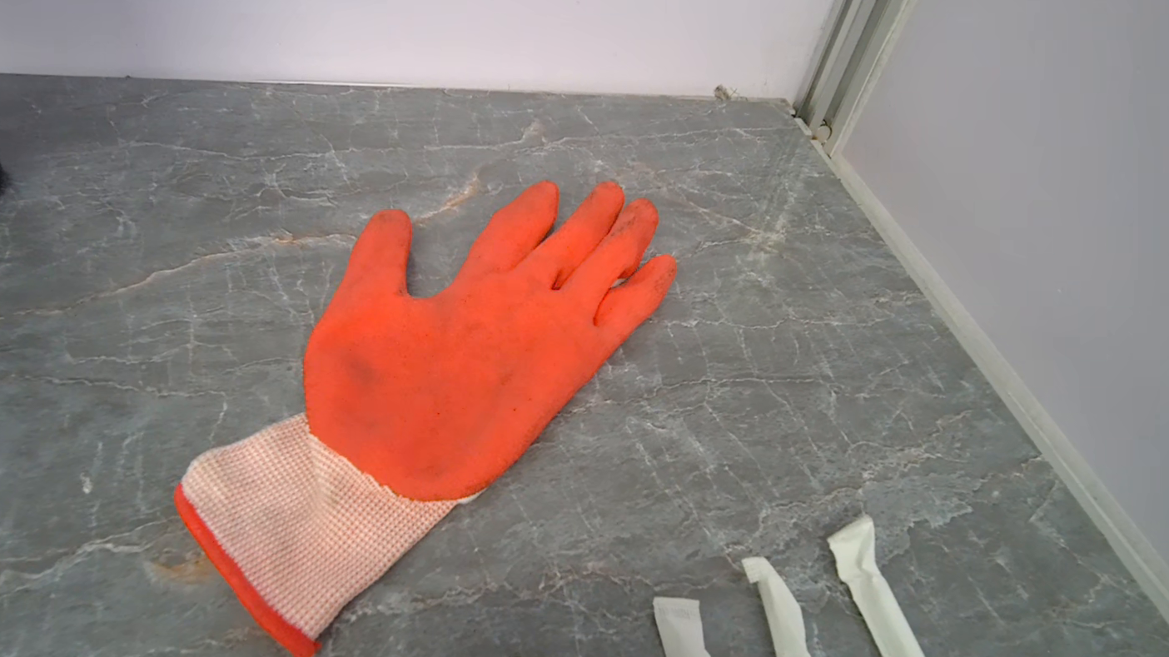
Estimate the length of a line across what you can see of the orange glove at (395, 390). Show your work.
Actual size ≈ 19.2 cm
Edge pixels: (224, 576), (554, 219)
Size in the image = √((554 − 224)² + (576 − 219)²) = 486 px
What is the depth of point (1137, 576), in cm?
18.4
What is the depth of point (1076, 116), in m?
0.260
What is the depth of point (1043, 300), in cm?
26.3
